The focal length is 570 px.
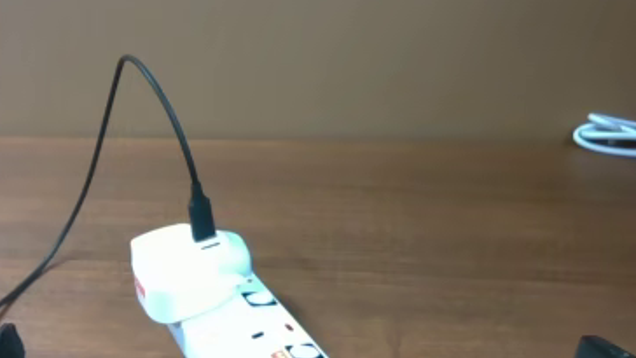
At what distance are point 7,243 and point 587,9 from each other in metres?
0.595

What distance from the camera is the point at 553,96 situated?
635 mm

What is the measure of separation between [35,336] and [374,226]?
0.879 feet

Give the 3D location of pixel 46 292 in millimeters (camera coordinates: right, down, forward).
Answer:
(-193, 80, 397)

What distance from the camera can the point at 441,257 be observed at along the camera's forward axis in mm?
446

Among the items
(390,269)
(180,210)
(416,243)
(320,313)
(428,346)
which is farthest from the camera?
(180,210)

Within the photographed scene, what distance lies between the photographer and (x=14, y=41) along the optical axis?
59.0cm

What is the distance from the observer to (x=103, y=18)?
1.905 ft

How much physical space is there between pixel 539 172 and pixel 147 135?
1.401 feet

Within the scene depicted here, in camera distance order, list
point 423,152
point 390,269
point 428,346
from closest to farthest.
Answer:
point 428,346 → point 390,269 → point 423,152

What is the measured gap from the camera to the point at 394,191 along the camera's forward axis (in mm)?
539

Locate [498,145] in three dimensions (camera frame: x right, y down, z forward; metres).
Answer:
(0.200, -0.037, 0.636)

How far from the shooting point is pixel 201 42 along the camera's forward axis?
597 mm

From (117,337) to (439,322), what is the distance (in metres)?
0.208

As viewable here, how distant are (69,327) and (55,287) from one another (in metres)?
0.048

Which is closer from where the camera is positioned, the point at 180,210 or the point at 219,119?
the point at 180,210

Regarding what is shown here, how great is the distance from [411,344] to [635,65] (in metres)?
0.446

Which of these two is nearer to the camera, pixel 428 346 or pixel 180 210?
pixel 428 346

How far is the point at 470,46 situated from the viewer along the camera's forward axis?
1.987 ft

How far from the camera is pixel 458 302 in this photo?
400 millimetres

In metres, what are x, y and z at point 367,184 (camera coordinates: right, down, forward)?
(0.048, 0.005, 0.553)

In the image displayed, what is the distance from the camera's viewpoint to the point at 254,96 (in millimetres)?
627

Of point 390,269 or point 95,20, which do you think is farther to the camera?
point 95,20
